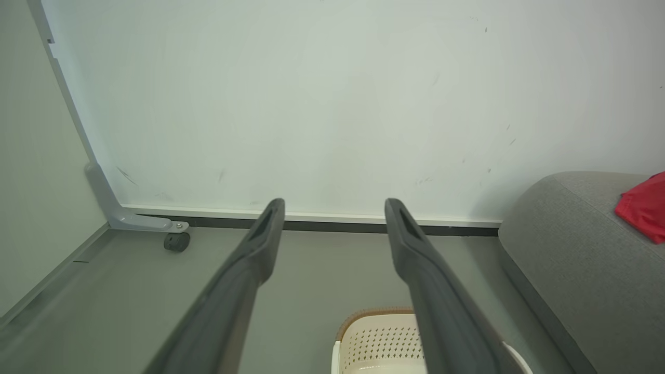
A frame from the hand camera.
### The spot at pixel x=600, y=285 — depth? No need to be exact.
Approximately 17 inches.

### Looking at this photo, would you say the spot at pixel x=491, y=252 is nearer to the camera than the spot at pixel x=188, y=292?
No.

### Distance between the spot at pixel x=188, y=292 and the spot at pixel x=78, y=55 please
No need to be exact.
Approximately 23 inches.

